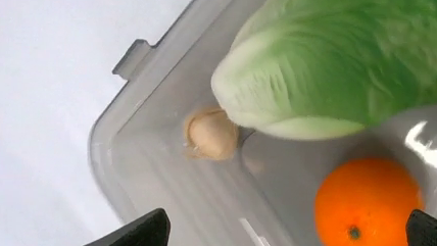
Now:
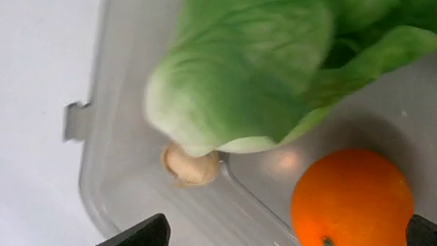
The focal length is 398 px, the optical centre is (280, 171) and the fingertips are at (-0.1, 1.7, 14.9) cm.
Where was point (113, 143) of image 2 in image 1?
[155, 92]
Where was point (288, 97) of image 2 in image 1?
[410, 88]
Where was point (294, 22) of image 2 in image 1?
[428, 30]
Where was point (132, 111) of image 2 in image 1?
[188, 67]
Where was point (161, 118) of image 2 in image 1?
[229, 80]
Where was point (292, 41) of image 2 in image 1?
[423, 44]
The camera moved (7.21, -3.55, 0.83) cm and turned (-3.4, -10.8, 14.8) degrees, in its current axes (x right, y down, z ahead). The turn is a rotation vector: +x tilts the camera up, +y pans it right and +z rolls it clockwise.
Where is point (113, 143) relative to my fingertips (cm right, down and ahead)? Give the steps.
In image 1: (155, 92)
Lens distortion: small
With the camera's turn undone = (155, 92) rotated by (3.4, 10.8, -14.8) degrees = (214, 96)
Disparity in x = 214 - 113 = 101 px
Pixels from centre = 214 - 280 = -66 px
Depth = (focal length * move right - pixels from centre * move ahead) / disparity = (398 * 7.21 - (-66) * 0.83) / 101 = (2869.58 - (-54.78)) / 101 = 2924.36 / 101 = 29.0 cm
Right of the camera = (x - centre x) * depth / focal length = (113 - 280) * 29.0 / 398 = -12.2 cm
Down from the camera = (y - centre y) * depth / focal length = (143 - 171) * 29.0 / 398 = -2.0 cm
From the fingertips = (right, down, depth) - fingertips = (-12.2, -2.0, 29.0) - (-0.1, 1.7, 14.9) = (-12.1, -3.7, 14.1) cm
Between the fingers? no
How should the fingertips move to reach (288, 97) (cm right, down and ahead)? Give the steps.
In image 1: (410, 88)
Lens distortion: small
With the camera's turn undone = (410, 88) rotated by (3.4, 10.8, -14.8) degrees = (470, 12)
Disparity in x = 470 - 288 = 182 px
Pixels from centre = 470 - 280 = 190 px
Depth = (focal length * move right - pixels from centre * move ahead) / disparity = (398 * 7.21 - 190 * 0.83) / 182 = (2869.58 - 157.7) / 182 = 2711.88 / 182 = 14.9 cm
Right of the camera = (x - centre x) * depth / focal length = (288 - 280) * 14.9 / 398 = 0.3 cm
Down from the camera = (y - centre y) * depth / focal length = (97 - 171) * 14.9 / 398 = -2.8 cm
From the fingertips = (right, down, depth) - fingertips = (0.3, -2.8, 14.9) - (-0.1, 1.7, 14.9) = (0.4, -4.5, 0.0) cm
Between the fingers? no
